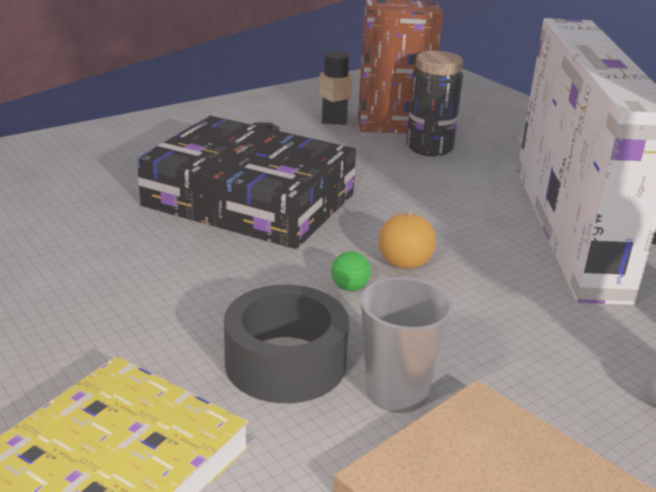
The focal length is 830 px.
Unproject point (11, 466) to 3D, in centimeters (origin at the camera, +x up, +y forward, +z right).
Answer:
(-15.3, 57.6, -21.9)

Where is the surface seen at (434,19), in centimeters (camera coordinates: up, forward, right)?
(30.4, 111.5, 14.2)

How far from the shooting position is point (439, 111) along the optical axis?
1.09 metres

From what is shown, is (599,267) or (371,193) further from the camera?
(371,193)

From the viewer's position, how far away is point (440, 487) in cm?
58.4

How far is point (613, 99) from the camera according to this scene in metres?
0.76

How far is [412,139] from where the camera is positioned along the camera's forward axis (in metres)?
1.13

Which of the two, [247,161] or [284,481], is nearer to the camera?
[284,481]

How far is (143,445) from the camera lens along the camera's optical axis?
0.60m

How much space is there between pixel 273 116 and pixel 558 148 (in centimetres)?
47.1

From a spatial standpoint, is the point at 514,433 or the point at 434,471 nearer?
the point at 434,471

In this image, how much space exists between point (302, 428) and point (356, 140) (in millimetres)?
590

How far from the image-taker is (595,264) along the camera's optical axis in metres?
0.81

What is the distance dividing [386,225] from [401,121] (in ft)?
1.20

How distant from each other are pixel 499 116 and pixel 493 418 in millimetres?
720

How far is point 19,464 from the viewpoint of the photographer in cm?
57.7

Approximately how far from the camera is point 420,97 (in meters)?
1.09
